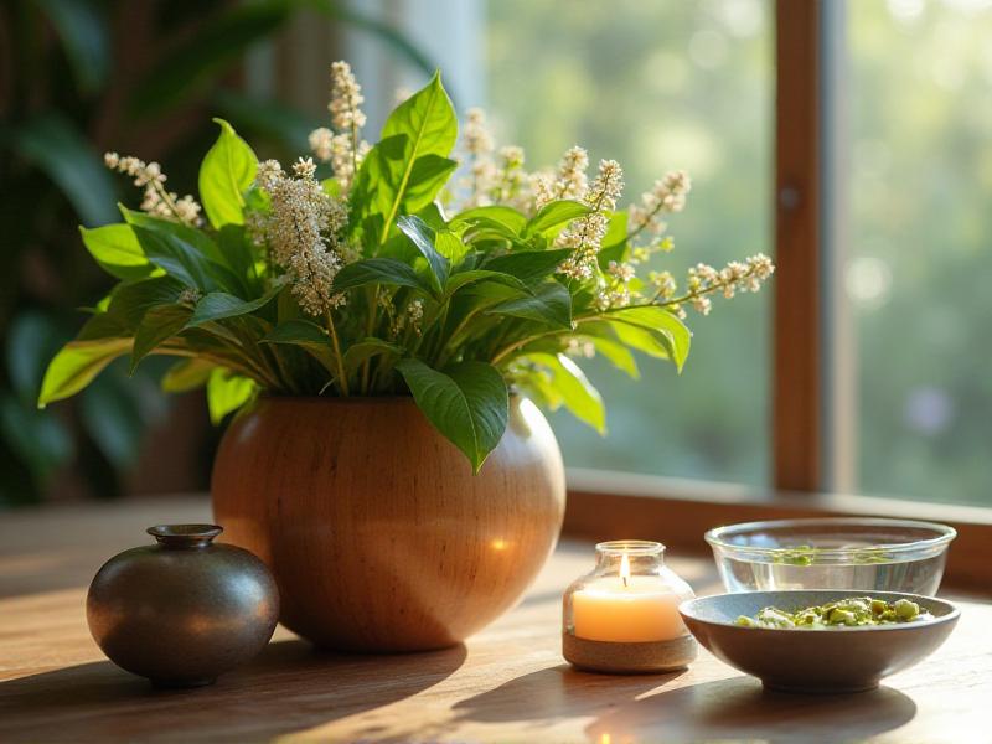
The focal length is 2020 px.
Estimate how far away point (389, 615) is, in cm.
116.8
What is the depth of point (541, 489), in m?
1.190
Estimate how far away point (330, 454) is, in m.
1.155
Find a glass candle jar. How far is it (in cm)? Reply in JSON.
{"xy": [628, 613], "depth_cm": 113.3}
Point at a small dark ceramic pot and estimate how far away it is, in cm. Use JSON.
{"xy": [182, 606], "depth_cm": 109.1}
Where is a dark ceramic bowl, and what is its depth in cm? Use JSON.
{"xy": [815, 645], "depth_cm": 103.9}
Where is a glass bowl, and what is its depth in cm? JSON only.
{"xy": [832, 554], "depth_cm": 115.2}
